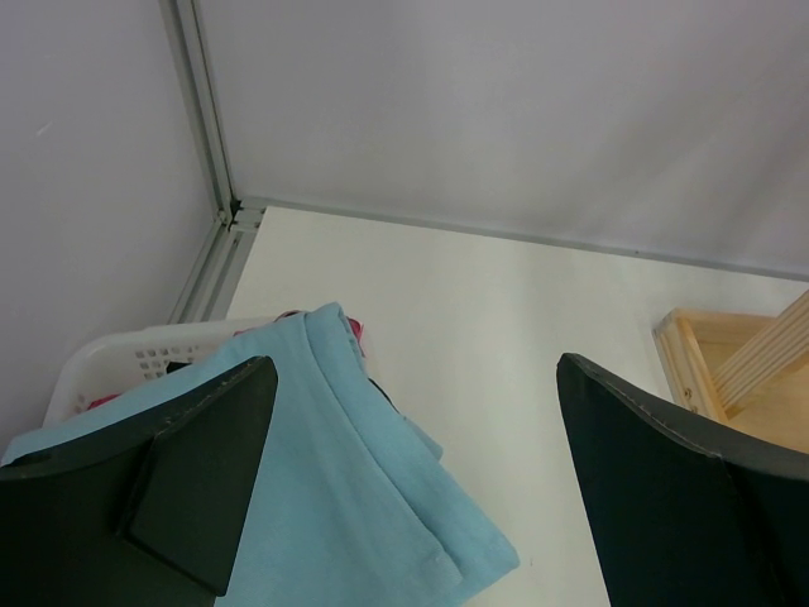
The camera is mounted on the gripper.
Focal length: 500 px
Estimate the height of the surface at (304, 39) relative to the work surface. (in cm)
Roughly 22.9 cm.
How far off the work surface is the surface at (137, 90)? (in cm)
Roughly 21.3 cm.
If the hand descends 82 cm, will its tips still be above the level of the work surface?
No.
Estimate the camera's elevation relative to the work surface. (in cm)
Roughly 48.7 cm.
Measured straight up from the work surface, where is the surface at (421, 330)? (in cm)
Roughly 0.0 cm.
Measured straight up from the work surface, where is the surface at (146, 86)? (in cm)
Roughly 20.8 cm.
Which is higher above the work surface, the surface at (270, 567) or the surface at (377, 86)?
The surface at (377, 86).
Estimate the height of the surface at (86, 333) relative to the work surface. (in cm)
Roughly 8.6 cm.
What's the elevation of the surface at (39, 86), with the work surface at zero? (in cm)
Roughly 27.8 cm.
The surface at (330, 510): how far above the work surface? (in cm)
Roughly 16.2 cm.
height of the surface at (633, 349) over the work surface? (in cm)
Roughly 0.0 cm.
